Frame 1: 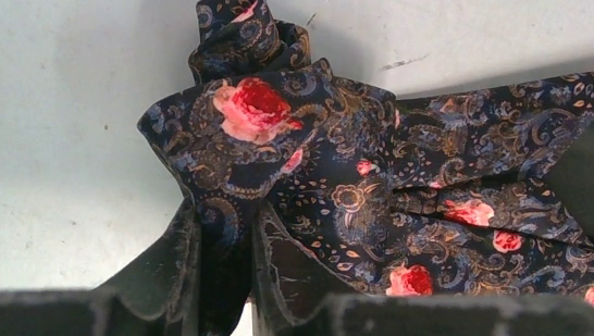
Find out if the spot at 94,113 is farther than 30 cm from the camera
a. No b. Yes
a.
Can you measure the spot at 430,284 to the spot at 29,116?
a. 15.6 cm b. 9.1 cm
a.
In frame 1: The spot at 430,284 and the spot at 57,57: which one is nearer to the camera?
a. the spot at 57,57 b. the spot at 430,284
a.
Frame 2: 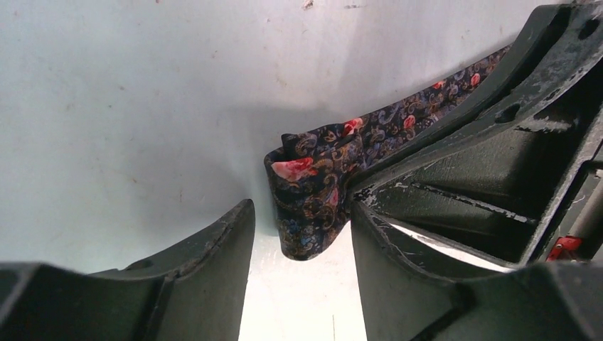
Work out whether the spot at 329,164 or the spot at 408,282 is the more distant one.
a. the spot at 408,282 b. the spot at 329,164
b.
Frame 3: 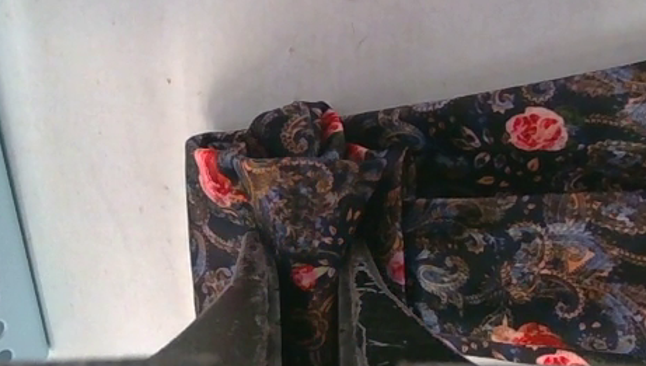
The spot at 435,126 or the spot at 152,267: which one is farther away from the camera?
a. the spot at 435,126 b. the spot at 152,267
b.
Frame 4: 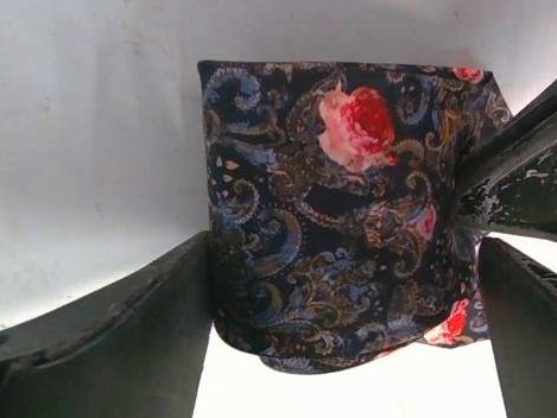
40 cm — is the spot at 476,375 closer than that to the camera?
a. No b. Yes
b.
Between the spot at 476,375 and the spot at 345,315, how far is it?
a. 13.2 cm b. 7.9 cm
a.
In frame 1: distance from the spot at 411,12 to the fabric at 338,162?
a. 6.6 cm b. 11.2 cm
a.
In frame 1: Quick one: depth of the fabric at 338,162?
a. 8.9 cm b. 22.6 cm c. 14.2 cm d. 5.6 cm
c.
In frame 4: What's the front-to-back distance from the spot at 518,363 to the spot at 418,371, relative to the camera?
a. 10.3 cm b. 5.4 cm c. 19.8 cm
a.
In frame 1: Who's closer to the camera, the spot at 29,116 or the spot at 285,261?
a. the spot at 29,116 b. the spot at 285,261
b.
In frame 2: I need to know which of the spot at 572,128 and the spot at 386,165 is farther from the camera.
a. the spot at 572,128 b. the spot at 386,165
b.
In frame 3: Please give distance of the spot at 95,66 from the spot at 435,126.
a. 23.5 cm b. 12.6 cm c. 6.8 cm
b.
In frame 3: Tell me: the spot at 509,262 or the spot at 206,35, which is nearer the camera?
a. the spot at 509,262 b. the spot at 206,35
a.
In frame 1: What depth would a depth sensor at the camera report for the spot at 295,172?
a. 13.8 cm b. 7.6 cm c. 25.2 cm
a.
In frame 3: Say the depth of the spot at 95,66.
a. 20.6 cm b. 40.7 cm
a.
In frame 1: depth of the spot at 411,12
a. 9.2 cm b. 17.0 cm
b.
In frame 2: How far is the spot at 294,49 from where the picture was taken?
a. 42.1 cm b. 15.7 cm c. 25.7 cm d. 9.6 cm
b.
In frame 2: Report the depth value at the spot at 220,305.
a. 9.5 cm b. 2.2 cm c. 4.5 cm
a.
